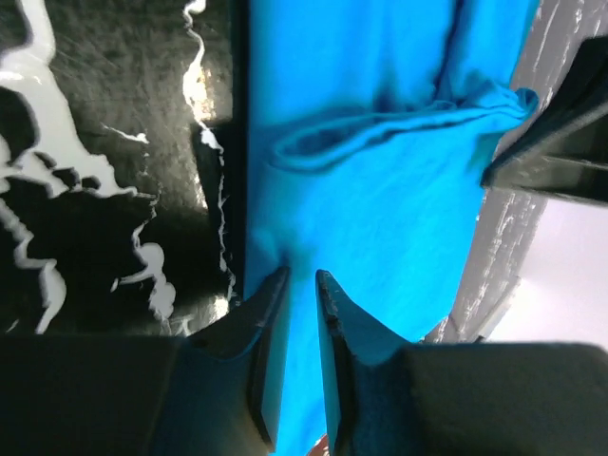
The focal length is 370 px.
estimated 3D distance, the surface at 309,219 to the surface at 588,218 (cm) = 71.9
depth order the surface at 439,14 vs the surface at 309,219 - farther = surface at 439,14
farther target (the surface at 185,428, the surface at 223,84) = surface at 223,84
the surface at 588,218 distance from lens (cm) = 65.6
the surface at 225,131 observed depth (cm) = 10.9
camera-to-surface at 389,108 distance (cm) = 16.6
